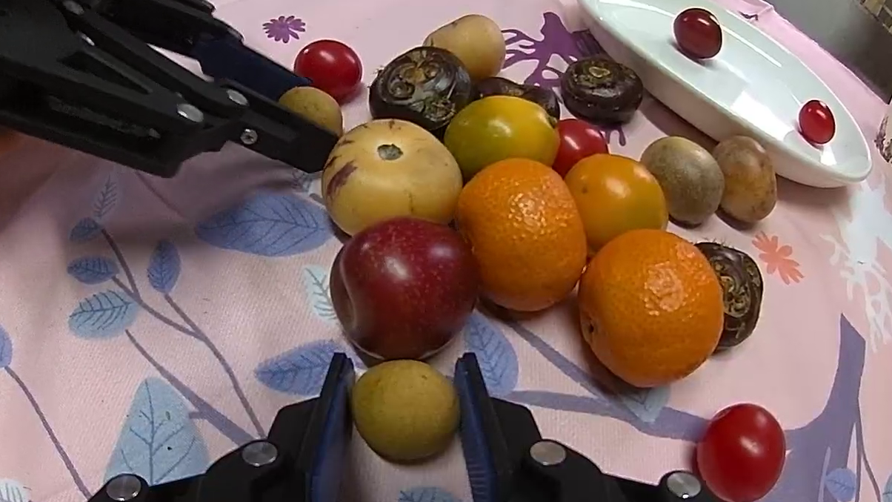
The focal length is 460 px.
direction to move the red plum to reach the loose cherry tomato at <741, 451>, left or right: right
the on-screen vertical direction for getting the red plum to the loose cherry tomato at <741, 451> is down
